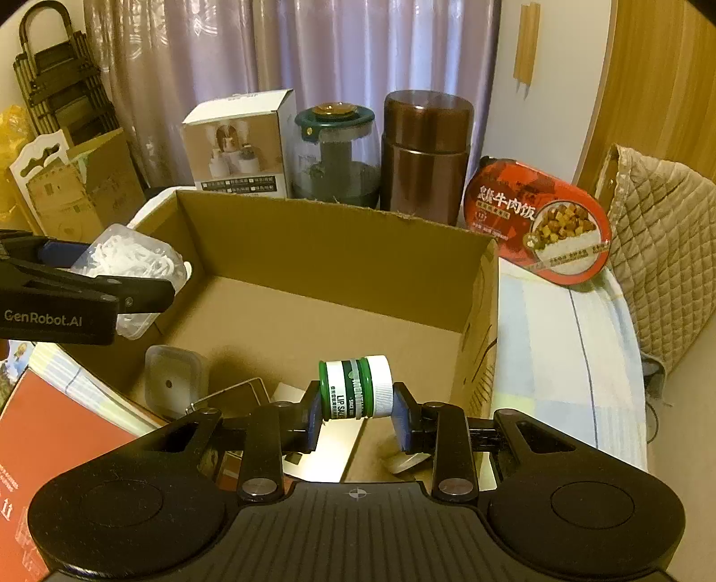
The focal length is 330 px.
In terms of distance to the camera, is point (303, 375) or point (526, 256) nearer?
point (303, 375)

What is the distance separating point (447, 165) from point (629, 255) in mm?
340

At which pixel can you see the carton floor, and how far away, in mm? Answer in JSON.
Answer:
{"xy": [291, 327], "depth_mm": 351}

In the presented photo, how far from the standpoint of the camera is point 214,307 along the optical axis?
370 mm

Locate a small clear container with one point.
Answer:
[175, 381]

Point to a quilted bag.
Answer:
(662, 251)

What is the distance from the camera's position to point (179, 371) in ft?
0.837

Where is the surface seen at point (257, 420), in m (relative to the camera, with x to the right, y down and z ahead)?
(-0.027, 0.030, 0.085)

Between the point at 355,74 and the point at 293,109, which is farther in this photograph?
the point at 355,74

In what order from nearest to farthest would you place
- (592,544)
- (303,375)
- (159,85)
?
(592,544) < (303,375) < (159,85)

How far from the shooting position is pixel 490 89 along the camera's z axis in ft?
3.040

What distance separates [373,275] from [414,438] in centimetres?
23.6

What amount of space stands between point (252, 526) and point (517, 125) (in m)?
0.926

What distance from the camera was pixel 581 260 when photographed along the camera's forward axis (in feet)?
1.145

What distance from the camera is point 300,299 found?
1.226 ft

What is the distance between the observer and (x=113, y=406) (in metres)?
0.279

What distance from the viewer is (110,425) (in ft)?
0.871

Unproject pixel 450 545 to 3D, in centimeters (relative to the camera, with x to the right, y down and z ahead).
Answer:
(1.5, 3.8, 4.2)

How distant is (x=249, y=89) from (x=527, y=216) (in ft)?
4.053

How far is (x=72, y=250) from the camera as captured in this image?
0.536ft
